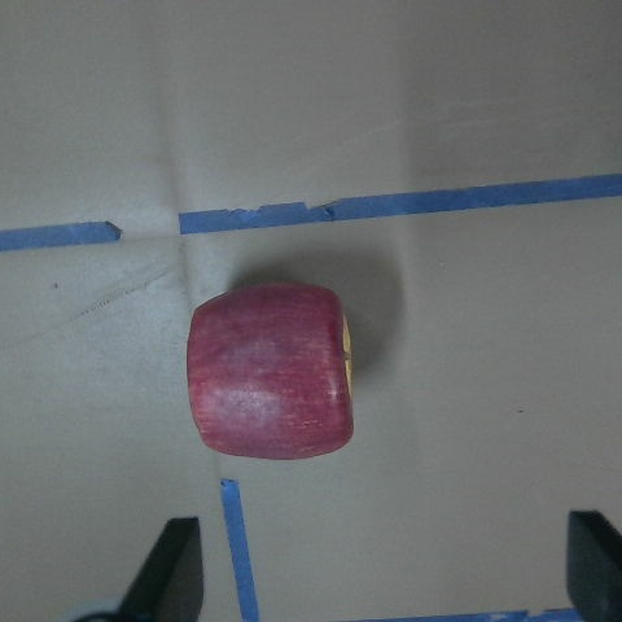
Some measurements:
(1) From where this photo was taken, how far away is the maroon apple?
Solution: about 23.1 cm
(2) Is the maroon apple on the gripper's right or left side?
Solution: left
